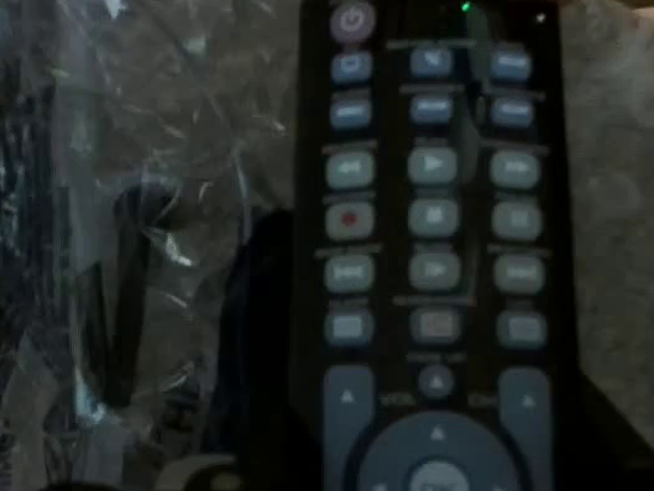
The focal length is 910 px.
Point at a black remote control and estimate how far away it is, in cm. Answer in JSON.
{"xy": [433, 359], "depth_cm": 14.2}
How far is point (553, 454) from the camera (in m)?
0.138
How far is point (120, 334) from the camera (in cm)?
18.9
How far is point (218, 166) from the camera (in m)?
0.194
